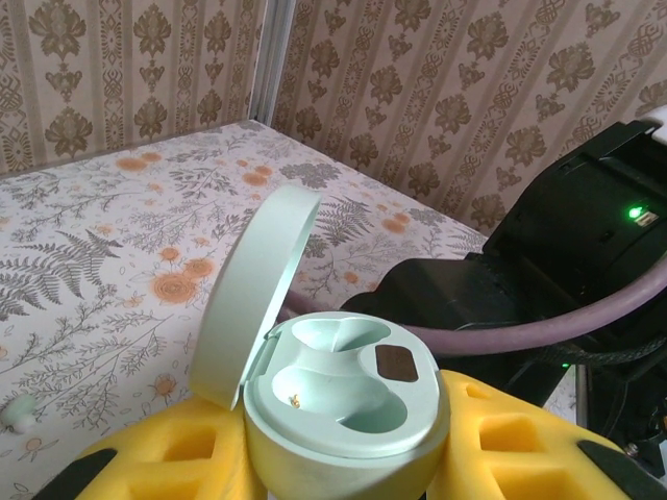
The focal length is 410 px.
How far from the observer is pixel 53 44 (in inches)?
19.75

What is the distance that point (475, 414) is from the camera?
0.230ft

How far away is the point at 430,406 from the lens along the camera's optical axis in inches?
2.84

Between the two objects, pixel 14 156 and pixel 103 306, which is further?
pixel 14 156

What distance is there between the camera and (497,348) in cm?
12.3

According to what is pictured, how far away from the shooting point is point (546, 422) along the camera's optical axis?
2.66 inches

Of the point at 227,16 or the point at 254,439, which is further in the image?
the point at 227,16

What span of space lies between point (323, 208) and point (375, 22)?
1.236 feet

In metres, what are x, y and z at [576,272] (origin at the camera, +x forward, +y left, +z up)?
(0.168, -0.100, -0.009)

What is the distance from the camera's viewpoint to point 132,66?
609 millimetres

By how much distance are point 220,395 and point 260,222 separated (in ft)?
0.10

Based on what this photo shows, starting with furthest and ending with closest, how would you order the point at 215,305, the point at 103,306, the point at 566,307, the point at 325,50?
the point at 325,50
the point at 103,306
the point at 566,307
the point at 215,305

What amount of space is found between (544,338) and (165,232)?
0.46m

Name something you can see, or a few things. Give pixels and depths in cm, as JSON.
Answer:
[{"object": "case", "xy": [349, 391], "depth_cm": 7.8}]

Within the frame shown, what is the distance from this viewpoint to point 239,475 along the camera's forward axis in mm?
60

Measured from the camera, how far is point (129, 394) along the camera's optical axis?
0.32 meters

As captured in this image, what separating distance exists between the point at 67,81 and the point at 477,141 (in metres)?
0.65

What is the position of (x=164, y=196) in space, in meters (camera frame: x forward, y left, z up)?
(0.552, 0.236, 0.074)
